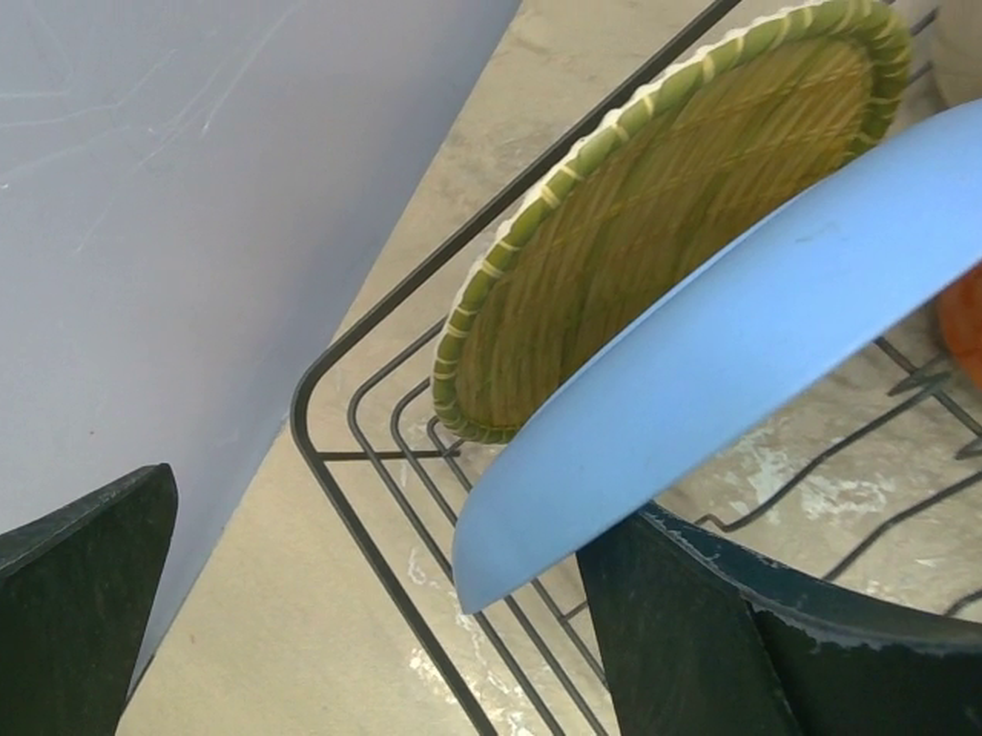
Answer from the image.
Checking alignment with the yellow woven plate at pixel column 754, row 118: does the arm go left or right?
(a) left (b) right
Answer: b
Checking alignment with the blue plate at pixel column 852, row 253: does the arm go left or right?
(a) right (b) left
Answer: a
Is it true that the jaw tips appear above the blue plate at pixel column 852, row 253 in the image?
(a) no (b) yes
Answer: a
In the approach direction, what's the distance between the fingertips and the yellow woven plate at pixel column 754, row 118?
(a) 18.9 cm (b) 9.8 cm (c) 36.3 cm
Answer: b
